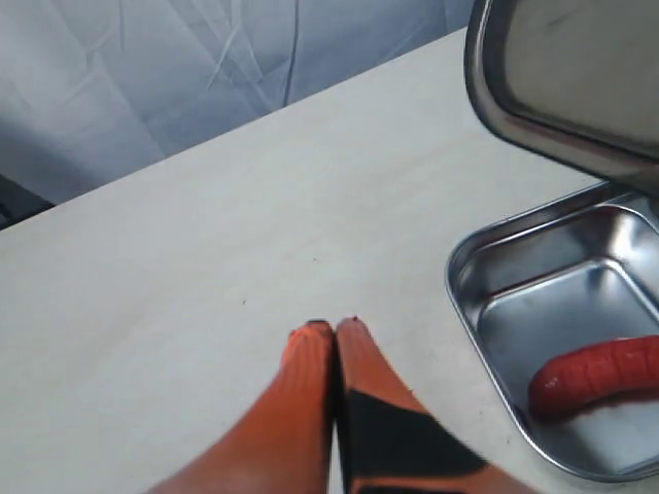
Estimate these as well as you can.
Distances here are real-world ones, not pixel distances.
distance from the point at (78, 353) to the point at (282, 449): 41cm
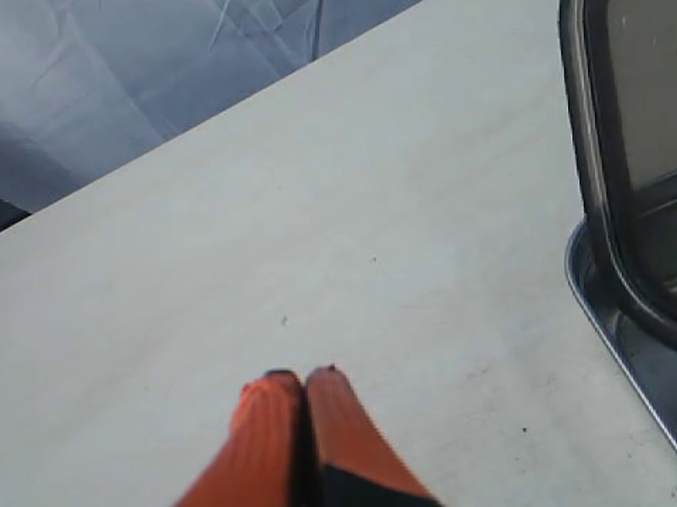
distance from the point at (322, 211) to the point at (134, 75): 28cm
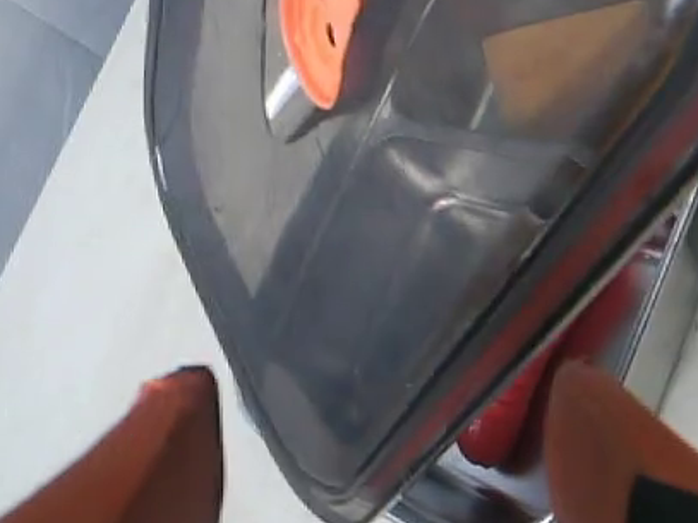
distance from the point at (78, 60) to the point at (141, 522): 66cm
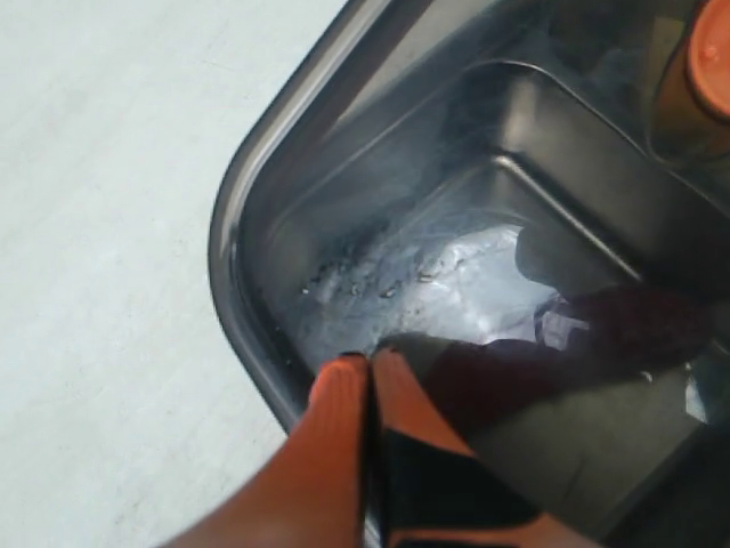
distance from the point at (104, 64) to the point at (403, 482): 26cm
